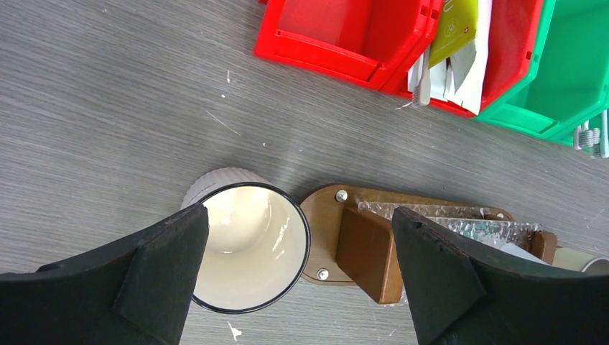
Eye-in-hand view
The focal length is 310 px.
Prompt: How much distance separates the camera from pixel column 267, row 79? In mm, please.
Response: 284

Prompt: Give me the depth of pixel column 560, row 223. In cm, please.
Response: 45.7

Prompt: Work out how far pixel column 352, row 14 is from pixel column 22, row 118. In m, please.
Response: 0.289

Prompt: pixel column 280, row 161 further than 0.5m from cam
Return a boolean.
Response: False

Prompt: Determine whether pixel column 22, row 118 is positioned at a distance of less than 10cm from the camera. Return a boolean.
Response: False

